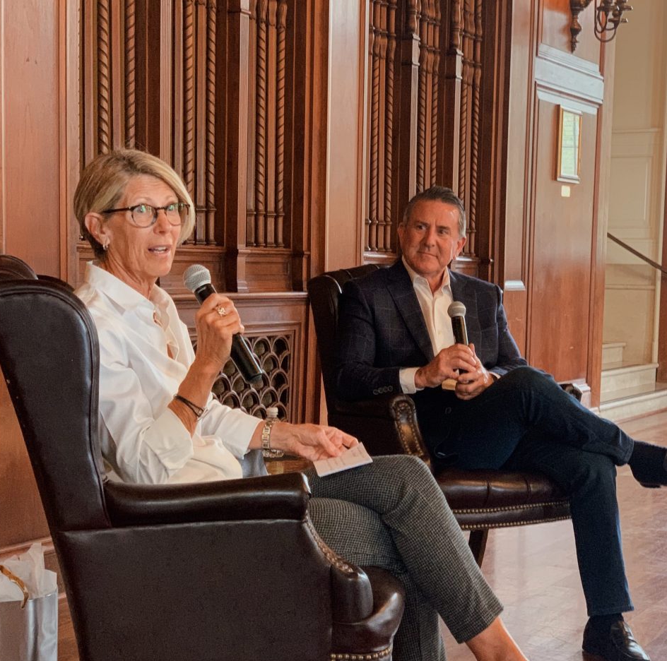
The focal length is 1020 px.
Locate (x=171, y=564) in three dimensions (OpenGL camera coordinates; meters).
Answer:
(-0.28, -0.40, -1.73)

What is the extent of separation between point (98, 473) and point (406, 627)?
0.85m

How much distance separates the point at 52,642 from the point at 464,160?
3.69 m

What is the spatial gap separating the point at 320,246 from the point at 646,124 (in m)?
5.16

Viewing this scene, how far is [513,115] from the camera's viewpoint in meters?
5.32

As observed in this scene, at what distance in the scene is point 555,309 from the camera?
581 cm

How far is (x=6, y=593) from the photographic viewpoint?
2.02m

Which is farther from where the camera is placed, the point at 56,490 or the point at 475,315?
the point at 475,315

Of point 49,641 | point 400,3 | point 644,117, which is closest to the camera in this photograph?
point 49,641

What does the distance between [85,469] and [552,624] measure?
71.7 inches

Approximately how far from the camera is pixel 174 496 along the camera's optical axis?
1719 millimetres

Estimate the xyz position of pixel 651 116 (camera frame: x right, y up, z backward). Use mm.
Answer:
(2596, 1747, -8350)

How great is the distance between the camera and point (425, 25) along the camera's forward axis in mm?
4897

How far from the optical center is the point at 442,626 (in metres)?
3.08

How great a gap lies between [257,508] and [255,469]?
0.62m

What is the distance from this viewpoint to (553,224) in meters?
5.76

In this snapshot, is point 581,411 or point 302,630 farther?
point 581,411

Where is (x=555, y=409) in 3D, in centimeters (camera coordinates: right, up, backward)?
(63, -22, -288)

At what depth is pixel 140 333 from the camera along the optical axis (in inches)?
81.0

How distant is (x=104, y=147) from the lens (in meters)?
3.37

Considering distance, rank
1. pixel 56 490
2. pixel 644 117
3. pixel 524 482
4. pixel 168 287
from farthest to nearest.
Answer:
pixel 644 117, pixel 168 287, pixel 524 482, pixel 56 490

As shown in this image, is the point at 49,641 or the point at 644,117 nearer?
the point at 49,641

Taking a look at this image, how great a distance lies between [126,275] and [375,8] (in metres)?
2.81
